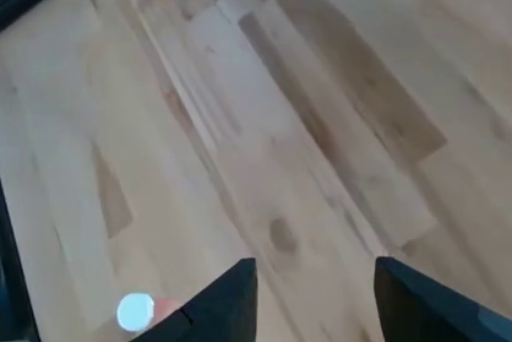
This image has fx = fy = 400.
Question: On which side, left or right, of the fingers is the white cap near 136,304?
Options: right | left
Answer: left

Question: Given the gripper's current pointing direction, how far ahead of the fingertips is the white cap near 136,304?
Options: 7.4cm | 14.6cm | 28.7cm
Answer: 14.6cm

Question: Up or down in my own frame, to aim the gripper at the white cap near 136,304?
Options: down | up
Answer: down

